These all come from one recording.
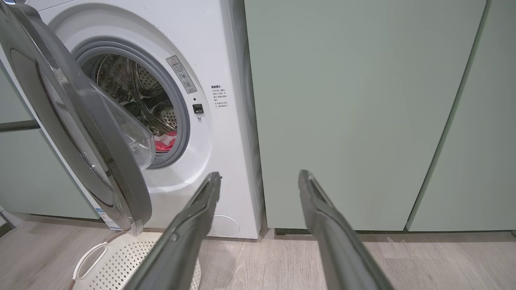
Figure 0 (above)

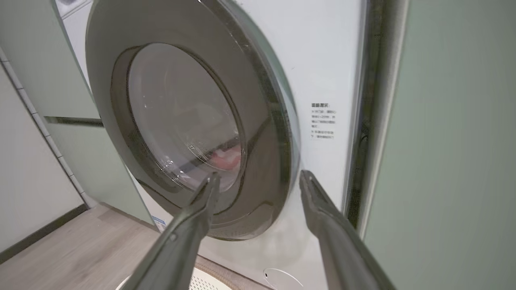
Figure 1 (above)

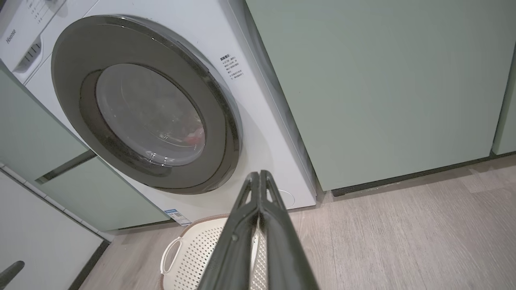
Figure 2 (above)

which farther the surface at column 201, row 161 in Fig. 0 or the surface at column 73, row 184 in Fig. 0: The surface at column 73, row 184 in Fig. 0
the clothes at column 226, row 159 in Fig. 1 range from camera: 400 mm
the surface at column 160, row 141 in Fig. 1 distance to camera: 483 mm
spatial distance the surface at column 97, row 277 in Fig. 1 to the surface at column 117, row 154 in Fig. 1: 463 mm
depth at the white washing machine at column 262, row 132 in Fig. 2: 483 mm
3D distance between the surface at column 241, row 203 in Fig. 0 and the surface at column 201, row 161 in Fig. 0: 172 mm
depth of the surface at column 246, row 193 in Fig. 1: 342 mm
